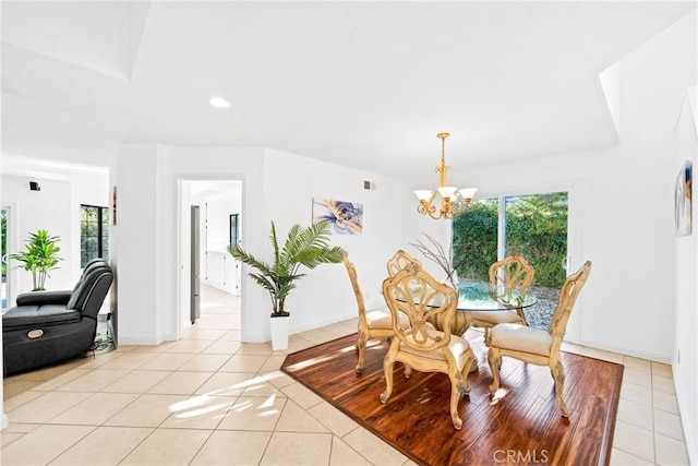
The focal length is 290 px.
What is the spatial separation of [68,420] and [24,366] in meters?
1.20

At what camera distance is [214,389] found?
2379mm

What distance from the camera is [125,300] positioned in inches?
130

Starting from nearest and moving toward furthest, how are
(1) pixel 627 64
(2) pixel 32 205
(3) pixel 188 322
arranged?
(1) pixel 627 64 < (3) pixel 188 322 < (2) pixel 32 205

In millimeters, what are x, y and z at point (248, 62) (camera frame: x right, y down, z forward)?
(-627, -1058, 1772)

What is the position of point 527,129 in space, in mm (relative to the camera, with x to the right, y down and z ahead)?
(1761, -1023, 2816)

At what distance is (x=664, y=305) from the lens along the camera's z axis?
2910 mm

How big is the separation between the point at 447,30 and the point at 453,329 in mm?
2383

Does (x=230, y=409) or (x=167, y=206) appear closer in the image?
(x=230, y=409)

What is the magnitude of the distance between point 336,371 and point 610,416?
6.86ft

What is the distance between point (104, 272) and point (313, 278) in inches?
91.6

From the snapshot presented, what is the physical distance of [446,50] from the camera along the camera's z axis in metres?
1.63

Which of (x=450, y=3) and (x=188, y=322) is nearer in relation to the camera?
(x=450, y=3)

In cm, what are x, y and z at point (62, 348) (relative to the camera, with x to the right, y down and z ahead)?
(-277, 112, 276)

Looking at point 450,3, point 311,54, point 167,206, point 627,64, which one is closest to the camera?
point 450,3

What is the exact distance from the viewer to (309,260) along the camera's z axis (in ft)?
10.6

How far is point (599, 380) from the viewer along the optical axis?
2535 mm

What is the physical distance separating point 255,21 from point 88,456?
2572mm

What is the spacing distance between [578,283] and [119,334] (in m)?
4.53

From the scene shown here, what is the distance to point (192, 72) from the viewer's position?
6.17 feet

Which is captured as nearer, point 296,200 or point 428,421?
point 428,421

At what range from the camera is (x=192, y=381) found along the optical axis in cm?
249

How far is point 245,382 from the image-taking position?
249 cm
